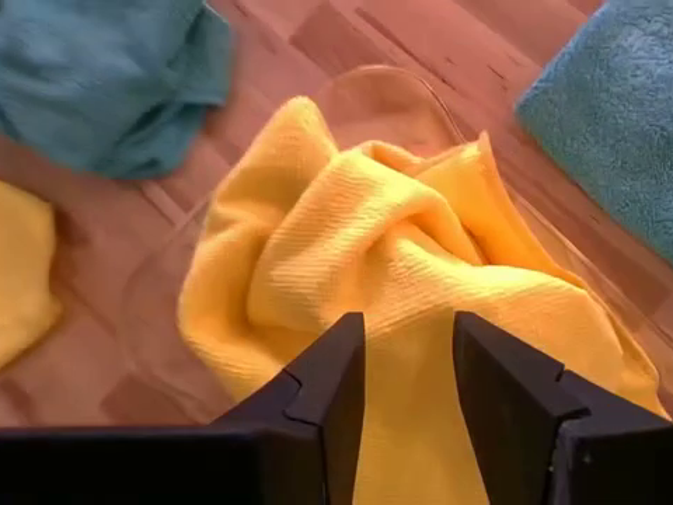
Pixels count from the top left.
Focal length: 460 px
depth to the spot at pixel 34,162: 34.1 cm
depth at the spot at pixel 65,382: 31.8 cm
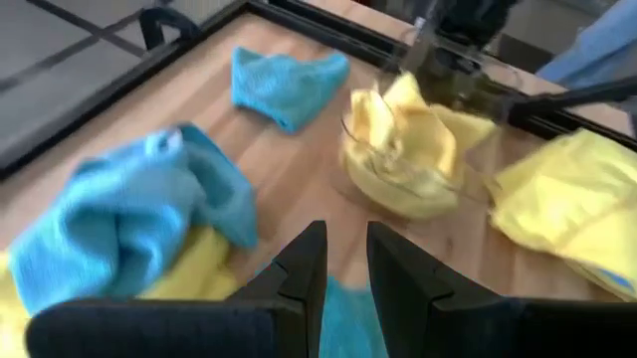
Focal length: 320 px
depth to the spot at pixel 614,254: 34.0 cm
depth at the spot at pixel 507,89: 56.0 cm
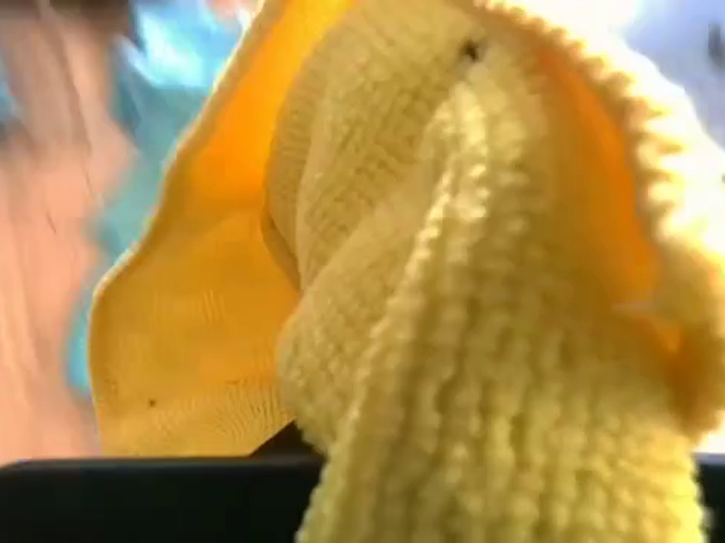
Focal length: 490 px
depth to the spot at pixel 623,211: 5.8 cm
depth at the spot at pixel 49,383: 30.7 cm
